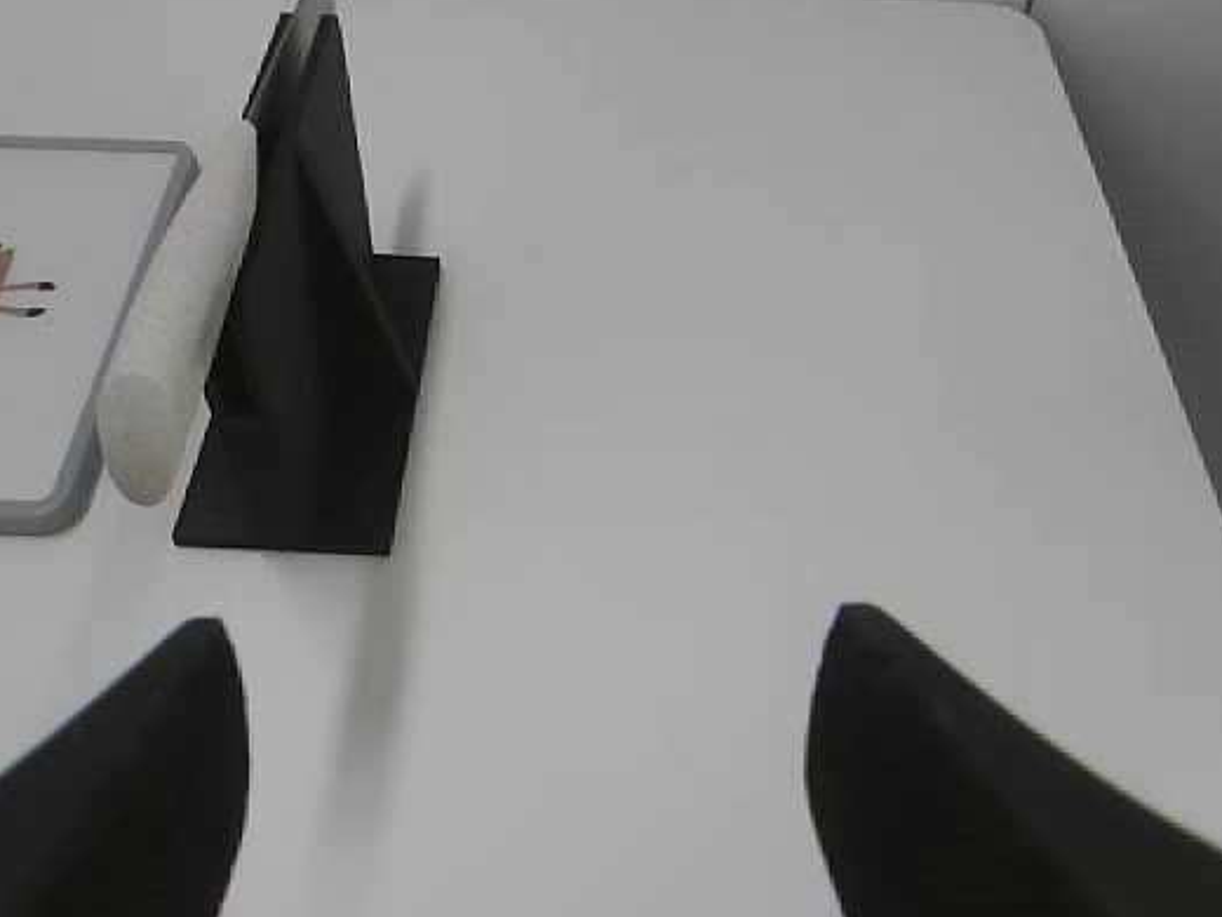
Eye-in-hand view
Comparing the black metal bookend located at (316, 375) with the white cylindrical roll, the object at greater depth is the black metal bookend.
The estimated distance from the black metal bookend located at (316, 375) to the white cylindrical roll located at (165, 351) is 13.3 cm.
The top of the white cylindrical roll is 14.9 cm above the table.
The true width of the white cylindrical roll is 2.3 cm.
